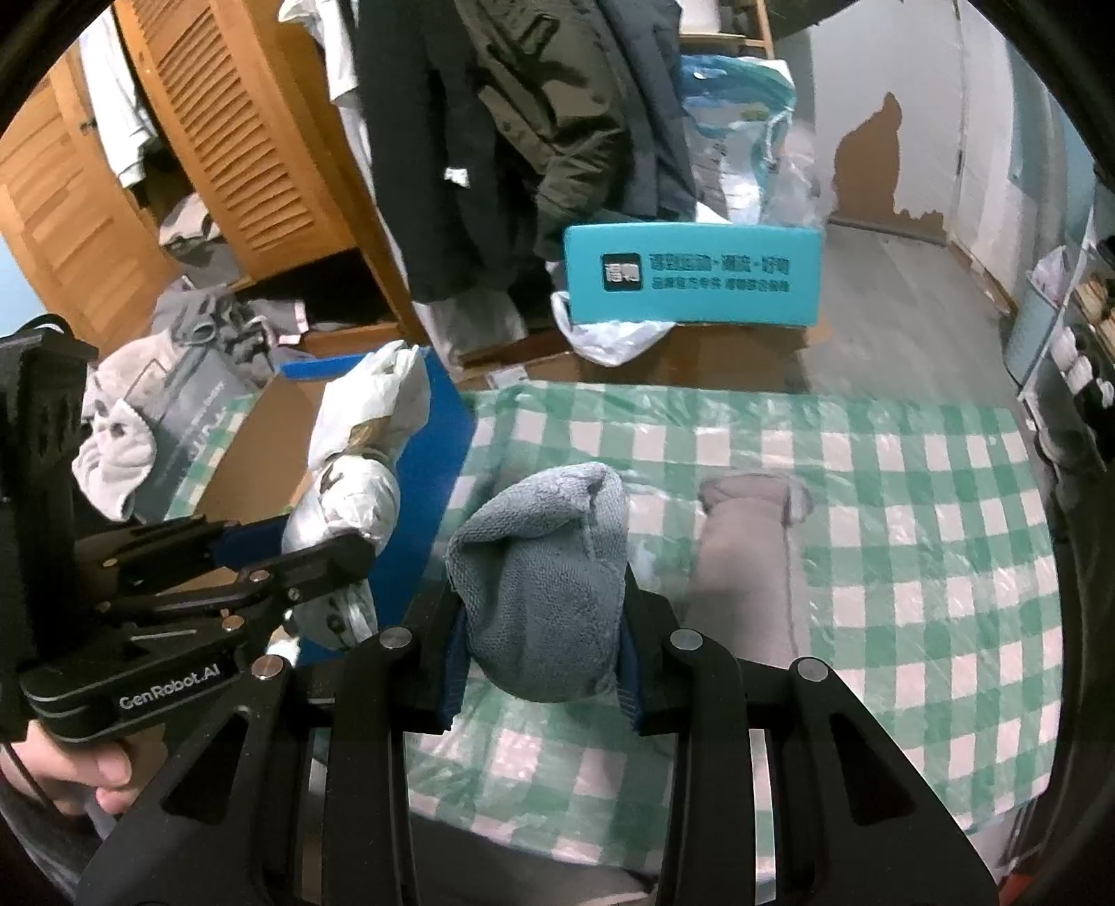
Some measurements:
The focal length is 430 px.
1. If the arm's fingers were set just wide enough for the grey soft garment at pixel (536, 567), would they be too narrow for the teal box at pixel (628, 272)?
yes
2. If the teal box at pixel (628, 272) rested centered on top of the grey soft garment at pixel (536, 567), would it hide the grey soft garment at pixel (536, 567) from a camera looking straight down?
yes
